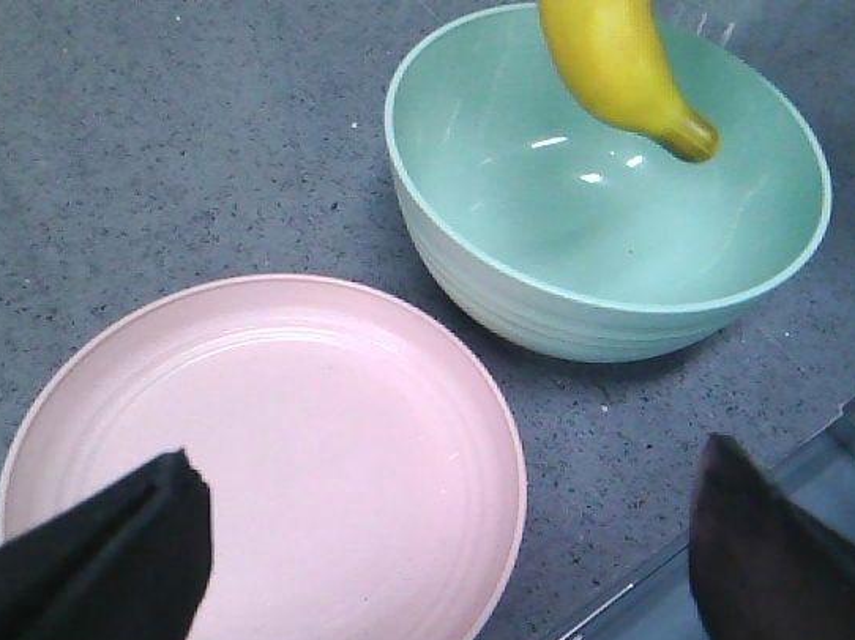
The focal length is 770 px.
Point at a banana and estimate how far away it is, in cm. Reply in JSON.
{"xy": [606, 48], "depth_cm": 26.6}
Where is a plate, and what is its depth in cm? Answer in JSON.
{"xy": [350, 437], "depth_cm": 33.7}
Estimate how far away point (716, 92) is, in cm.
38.7
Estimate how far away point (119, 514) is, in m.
0.082
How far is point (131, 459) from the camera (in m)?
0.317
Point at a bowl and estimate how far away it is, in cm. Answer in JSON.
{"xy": [595, 248], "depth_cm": 41.4}
